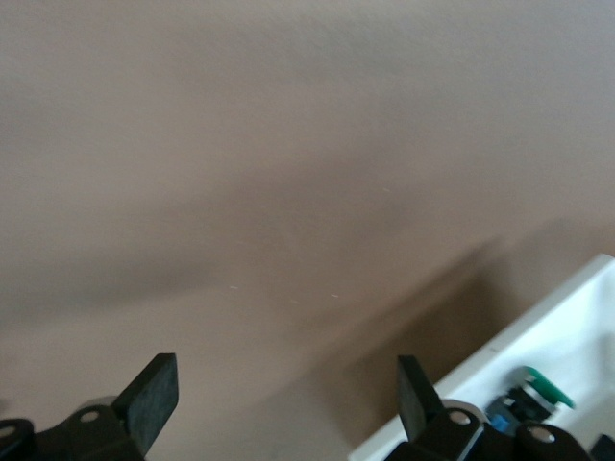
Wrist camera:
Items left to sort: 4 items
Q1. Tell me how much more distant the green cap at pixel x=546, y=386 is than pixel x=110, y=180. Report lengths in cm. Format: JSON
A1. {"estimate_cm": 10.2}

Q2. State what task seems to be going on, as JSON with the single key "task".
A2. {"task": "picking up or placing a small item in a white container"}

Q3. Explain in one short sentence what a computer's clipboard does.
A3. A clipboard temporarily stores copied or cut data so it can be pasted elsewhere.

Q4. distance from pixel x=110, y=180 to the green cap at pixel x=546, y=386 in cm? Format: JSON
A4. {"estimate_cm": 36.4}

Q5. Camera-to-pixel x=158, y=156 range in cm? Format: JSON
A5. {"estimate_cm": 21.3}

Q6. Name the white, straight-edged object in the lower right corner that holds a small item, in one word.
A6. Box

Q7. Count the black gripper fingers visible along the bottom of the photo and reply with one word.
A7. Two

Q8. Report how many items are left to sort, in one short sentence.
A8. There are 4 items left to sort.

